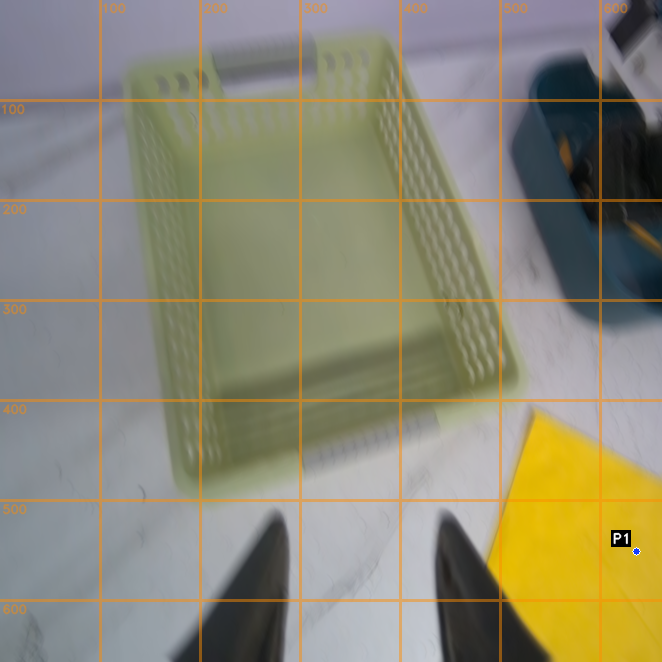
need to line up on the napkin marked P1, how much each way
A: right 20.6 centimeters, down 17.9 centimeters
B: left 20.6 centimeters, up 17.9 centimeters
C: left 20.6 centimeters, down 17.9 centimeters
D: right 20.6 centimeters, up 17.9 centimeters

A

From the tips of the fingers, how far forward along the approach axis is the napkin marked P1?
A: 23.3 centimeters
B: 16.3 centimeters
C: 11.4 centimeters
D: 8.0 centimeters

C

